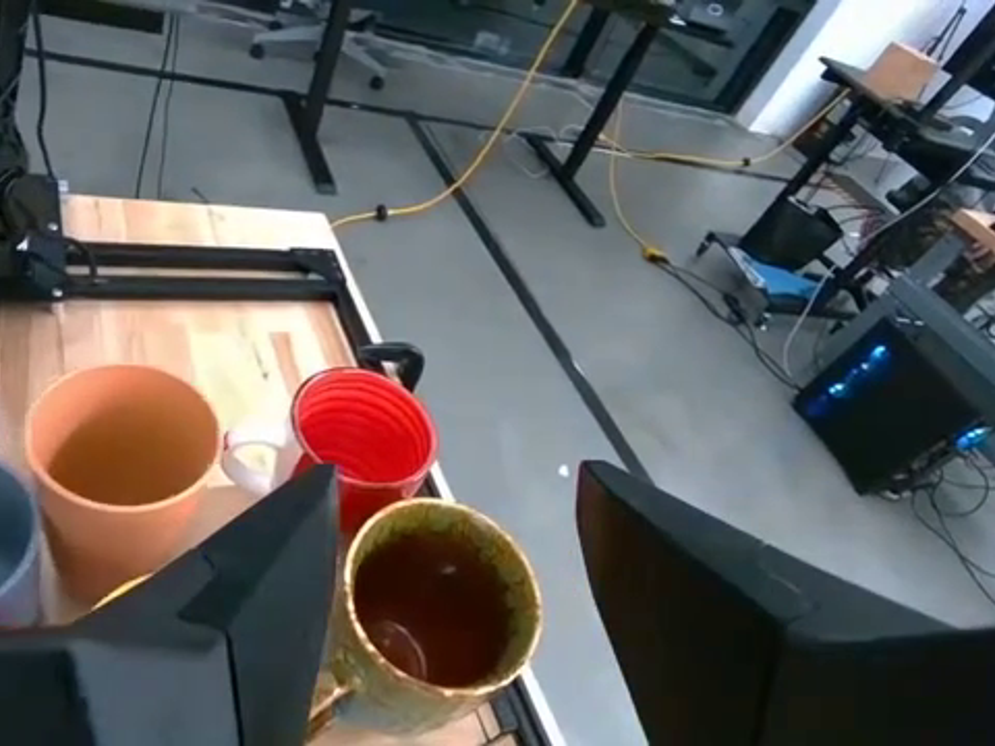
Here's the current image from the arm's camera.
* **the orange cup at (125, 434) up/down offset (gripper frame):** Down by 10 cm.
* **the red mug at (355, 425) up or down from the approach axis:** Down.
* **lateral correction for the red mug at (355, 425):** Left.
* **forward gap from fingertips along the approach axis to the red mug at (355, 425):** 30 cm.
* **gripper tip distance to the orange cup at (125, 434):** 29 cm.
